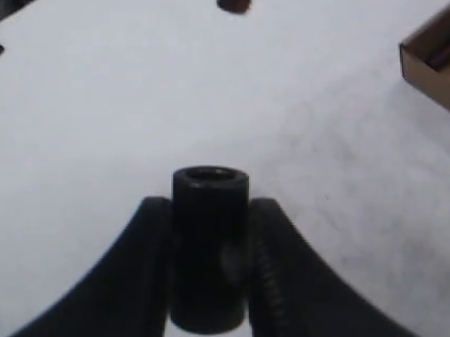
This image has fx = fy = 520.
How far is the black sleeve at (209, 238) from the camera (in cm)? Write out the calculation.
True span ≈ 3.5 cm
Edge pixels: (209, 334), (210, 166)
Apparent span = √((210 − 209)² + (334 − 166)²) = 168 px
Distance = focal length × true span / apparent span = 520 × 3.5 / 168 = 10.8 cm
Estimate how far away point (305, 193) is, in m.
0.40
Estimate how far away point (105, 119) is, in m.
0.52
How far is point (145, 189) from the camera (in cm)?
44.5
